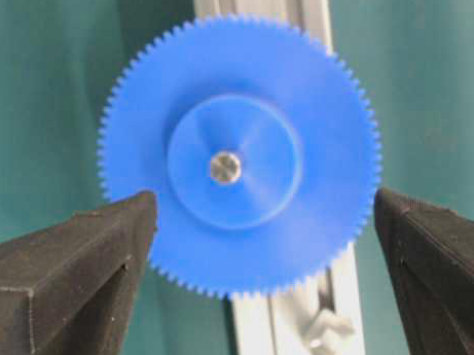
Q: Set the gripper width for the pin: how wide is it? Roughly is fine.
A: 1cm
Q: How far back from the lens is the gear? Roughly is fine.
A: 25cm
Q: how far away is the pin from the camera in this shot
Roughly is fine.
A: 24cm
